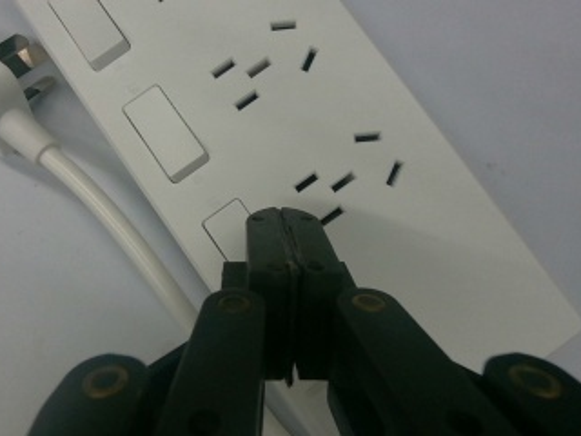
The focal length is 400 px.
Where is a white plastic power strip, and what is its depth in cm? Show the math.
Position in the image: (251, 104)
Edge pixels: (185, 251), (404, 86)
Size in pixels = √((404 - 185)² + (251 - 86)²) = 274 px
Physical size ≈ 8.4 cm
Depth = focal length × physical size / size in pixels = 400 × 8.4 / 274 = 12.3 cm
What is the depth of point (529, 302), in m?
0.112
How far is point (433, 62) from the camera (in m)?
0.146
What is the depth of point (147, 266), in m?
0.123
